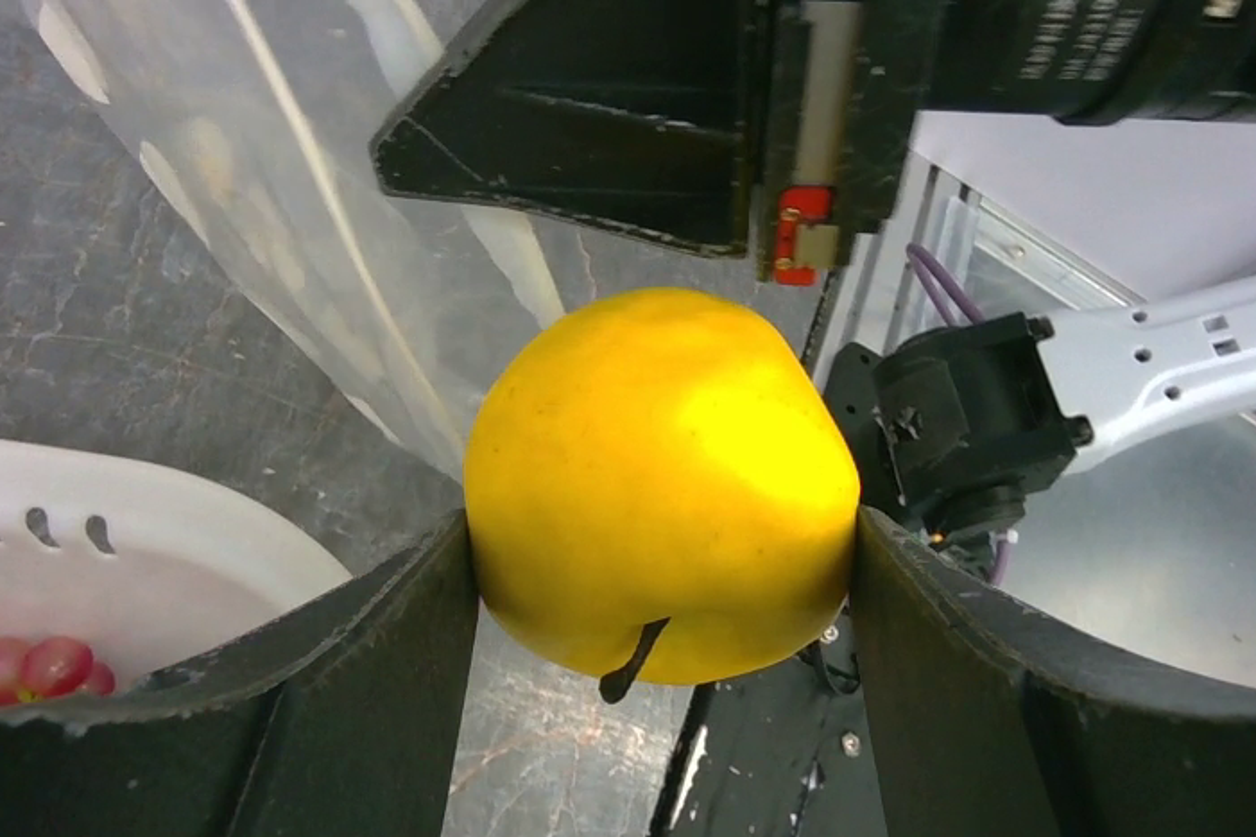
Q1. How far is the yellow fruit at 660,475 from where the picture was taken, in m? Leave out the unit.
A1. 0.12

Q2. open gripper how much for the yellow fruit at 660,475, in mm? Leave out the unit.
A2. 66

